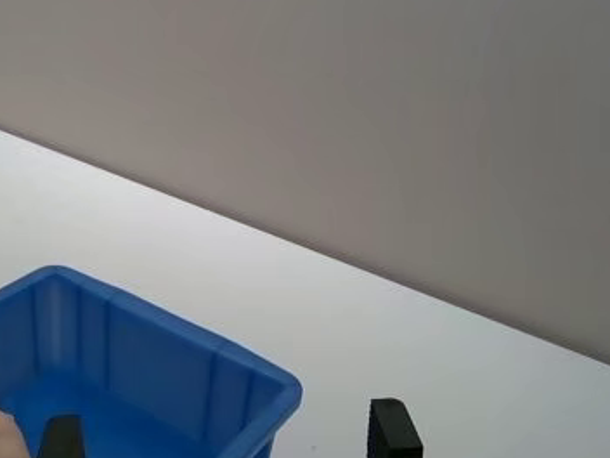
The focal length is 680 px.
The z-distance from the camera to the spot at pixel (503, 127) is 0.519 m.
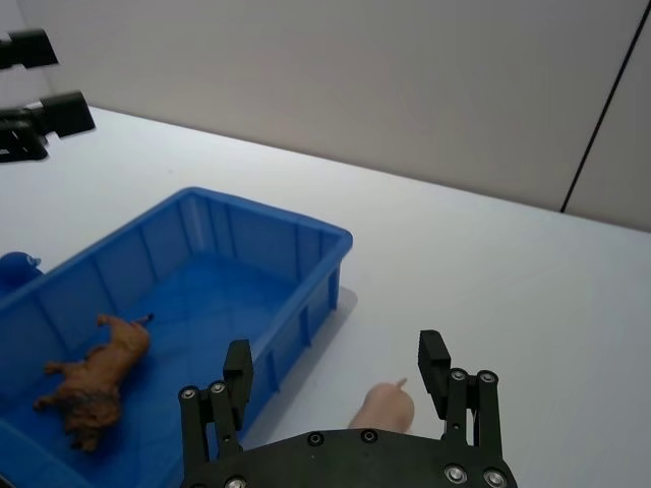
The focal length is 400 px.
The z-distance from the camera to the spot at pixel (135, 316) is 0.339 m.
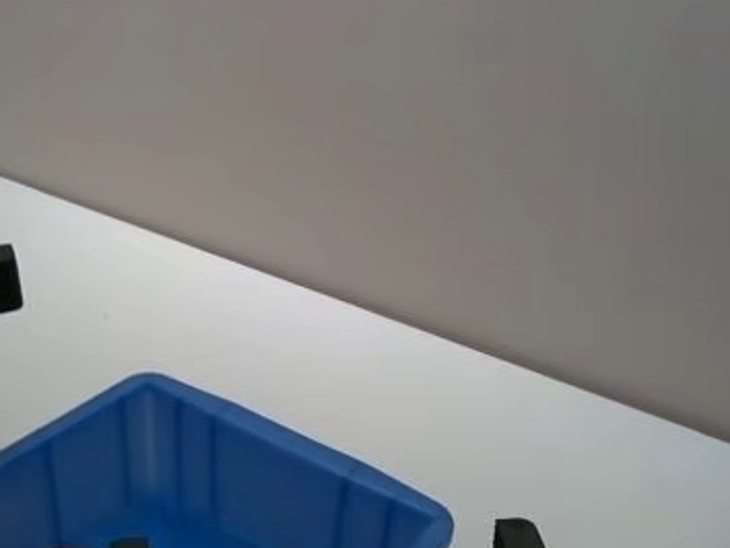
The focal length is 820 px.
The z-distance from the camera to the spot at pixel (491, 338) is 0.597 m.
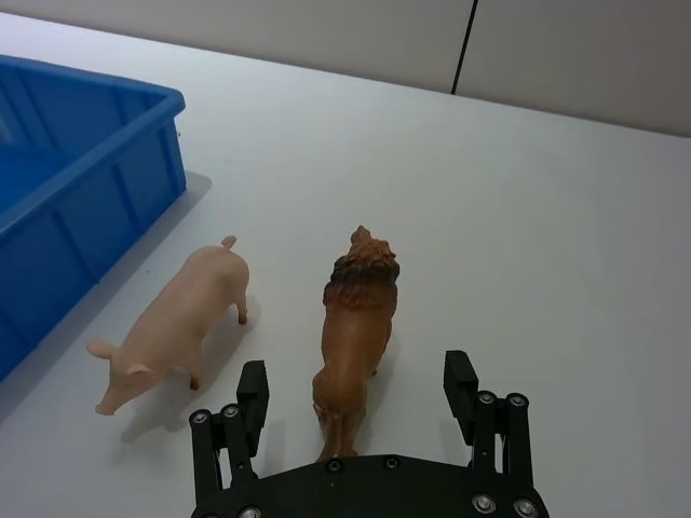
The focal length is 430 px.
The z-distance from the camera to the spot at pixel (192, 109) is 0.414 m.
